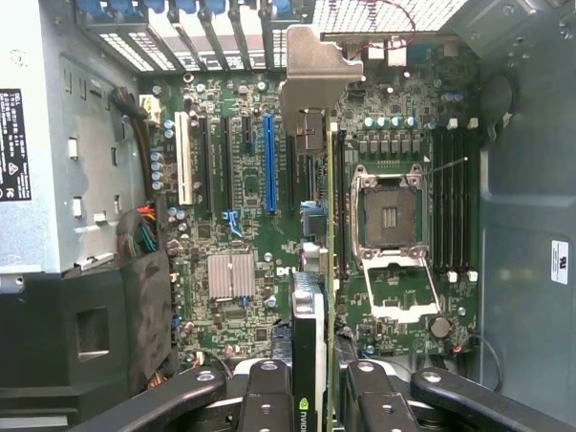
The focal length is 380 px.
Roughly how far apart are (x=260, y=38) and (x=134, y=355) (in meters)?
0.252

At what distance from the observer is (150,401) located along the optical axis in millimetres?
86

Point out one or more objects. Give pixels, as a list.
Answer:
- gpu (310, 324)

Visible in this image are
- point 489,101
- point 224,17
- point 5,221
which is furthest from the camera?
point 489,101

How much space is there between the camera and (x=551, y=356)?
273 millimetres

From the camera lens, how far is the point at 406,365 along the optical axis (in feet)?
1.272

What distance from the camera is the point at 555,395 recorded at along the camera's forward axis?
10.62 inches

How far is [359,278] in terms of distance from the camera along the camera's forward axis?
37.4 cm

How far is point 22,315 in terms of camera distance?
223 millimetres

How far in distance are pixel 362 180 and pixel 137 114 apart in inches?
8.26

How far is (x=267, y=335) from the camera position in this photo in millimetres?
378

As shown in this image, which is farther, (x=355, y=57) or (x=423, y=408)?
(x=355, y=57)

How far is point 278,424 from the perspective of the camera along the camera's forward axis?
0.252 ft

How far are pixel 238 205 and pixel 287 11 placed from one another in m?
0.179

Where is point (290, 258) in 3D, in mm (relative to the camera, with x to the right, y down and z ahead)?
(3, 42, 374)

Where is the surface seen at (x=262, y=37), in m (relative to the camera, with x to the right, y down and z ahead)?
(-0.019, -0.134, 0.285)

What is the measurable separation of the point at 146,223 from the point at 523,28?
12.96 inches

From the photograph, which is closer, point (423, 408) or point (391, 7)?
point (423, 408)
